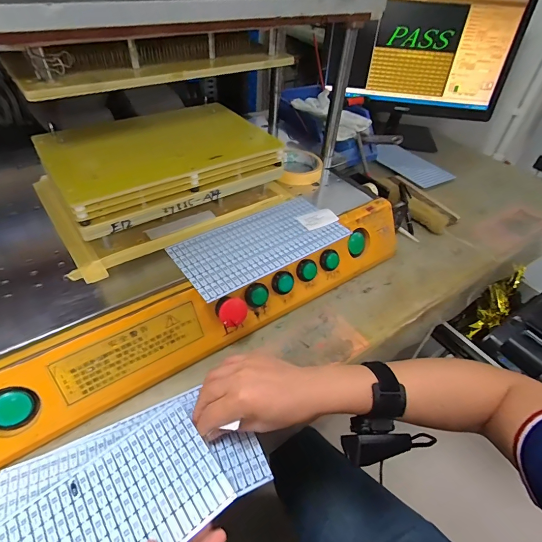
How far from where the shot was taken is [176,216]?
0.50 m

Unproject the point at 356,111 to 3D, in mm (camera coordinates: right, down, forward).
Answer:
(194, -359, 788)

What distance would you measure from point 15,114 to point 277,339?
0.71 m

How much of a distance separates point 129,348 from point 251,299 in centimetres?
15.5

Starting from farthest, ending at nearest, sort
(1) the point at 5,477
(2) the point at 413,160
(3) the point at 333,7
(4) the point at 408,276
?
(2) the point at 413,160 → (4) the point at 408,276 → (3) the point at 333,7 → (1) the point at 5,477

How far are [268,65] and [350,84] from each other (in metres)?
0.55

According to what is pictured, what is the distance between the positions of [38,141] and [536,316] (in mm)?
872

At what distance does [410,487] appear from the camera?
1200 mm

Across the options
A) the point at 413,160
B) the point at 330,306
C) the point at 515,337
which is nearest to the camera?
the point at 330,306

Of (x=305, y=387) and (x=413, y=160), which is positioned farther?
(x=413, y=160)

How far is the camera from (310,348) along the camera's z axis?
46.5 centimetres

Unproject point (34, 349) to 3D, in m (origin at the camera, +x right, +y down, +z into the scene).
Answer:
(-0.232, 0.077, 0.342)

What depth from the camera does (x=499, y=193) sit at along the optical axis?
79.8 centimetres

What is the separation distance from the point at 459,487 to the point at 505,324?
0.77m

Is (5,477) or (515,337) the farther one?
(515,337)

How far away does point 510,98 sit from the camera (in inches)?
33.74

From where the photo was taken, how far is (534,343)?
648mm

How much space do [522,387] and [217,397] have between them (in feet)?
0.99

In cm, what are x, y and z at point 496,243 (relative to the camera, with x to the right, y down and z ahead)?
(42.2, -5.1, 65.1)

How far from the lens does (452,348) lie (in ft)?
2.34

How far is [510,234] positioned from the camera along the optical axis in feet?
2.20

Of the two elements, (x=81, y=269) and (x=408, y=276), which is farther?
(x=408, y=276)

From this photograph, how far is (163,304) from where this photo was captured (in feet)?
1.32
